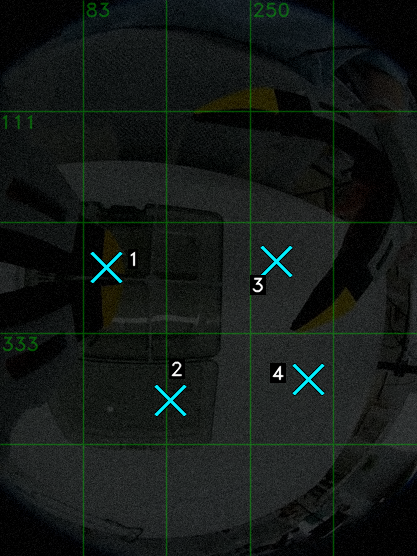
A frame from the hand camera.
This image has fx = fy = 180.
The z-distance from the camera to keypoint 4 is 23cm.
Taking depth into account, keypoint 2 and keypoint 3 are 19cm apart.
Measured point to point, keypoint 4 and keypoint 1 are 31cm apart.
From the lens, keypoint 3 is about 21cm away.
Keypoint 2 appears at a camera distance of 14cm.
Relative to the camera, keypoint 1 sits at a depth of 8cm.
